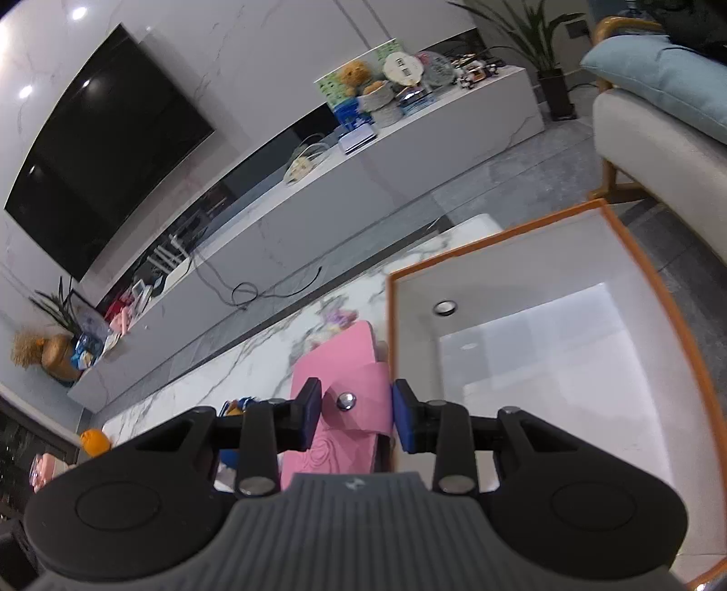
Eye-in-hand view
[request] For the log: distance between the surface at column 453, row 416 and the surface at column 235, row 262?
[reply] Measured point to point, the surface at column 453, row 416 and the surface at column 235, row 262 are 56.8 inches apart.
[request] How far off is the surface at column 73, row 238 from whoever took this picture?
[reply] The distance between the lens and the surface at column 73, row 238 is 49.8 inches.
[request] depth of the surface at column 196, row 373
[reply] From where the picture was taken, the surface at column 196, row 373 is about 25.1 inches away.
